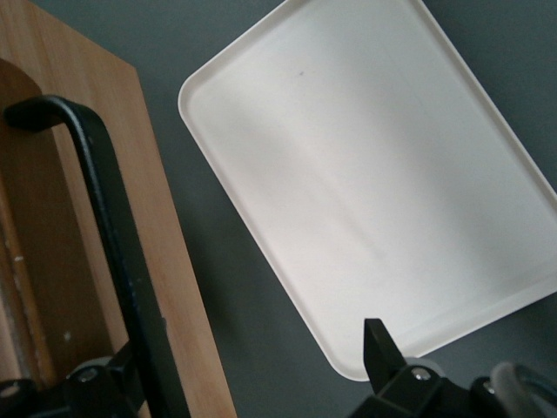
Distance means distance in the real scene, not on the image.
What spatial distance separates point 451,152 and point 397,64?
10.4 centimetres

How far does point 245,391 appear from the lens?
15.22 inches

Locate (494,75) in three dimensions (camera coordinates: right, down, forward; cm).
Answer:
(20.6, -13.0, 32.2)

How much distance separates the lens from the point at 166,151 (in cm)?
39.6

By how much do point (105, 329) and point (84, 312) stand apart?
0.01m

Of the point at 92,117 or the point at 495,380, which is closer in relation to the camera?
the point at 495,380

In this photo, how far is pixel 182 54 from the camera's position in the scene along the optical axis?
38.7 centimetres

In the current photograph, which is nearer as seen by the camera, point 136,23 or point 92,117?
point 92,117

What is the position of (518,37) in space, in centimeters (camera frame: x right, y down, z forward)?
(22.5, -16.4, 31.7)

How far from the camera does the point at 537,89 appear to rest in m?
0.32

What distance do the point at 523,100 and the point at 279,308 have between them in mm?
323

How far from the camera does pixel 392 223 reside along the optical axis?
34.6 centimetres

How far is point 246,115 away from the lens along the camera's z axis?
0.37m

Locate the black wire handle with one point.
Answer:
[113, 226]

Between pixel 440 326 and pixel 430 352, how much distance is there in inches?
1.16

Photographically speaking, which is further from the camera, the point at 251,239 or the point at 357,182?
the point at 251,239

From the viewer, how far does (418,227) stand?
0.34 m

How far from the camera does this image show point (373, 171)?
348 mm
